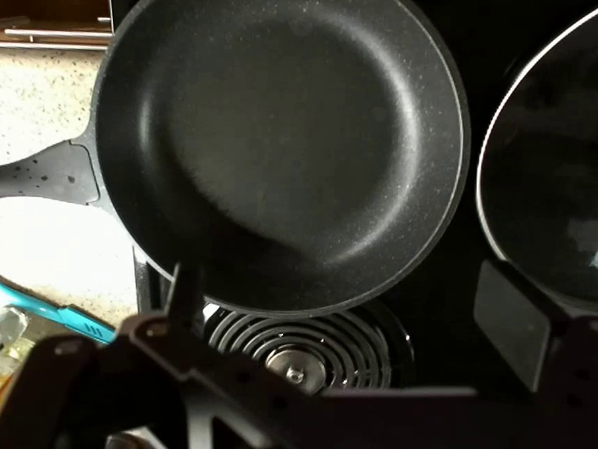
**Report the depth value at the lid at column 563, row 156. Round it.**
41 centimetres

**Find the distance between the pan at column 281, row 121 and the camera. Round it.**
41 centimetres

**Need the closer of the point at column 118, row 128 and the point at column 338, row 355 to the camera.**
the point at column 118, row 128

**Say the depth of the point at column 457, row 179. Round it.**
36 centimetres

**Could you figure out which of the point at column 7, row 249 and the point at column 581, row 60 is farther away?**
the point at column 7, row 249

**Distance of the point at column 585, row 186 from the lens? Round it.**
42 centimetres

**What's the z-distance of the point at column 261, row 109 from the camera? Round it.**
40 centimetres

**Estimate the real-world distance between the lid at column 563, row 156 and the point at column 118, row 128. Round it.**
34 centimetres

